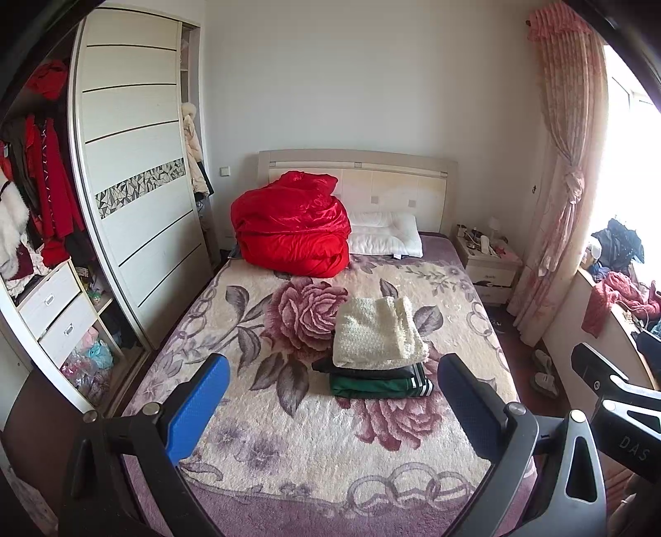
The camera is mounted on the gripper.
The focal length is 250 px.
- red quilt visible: Yes.
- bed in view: Yes.
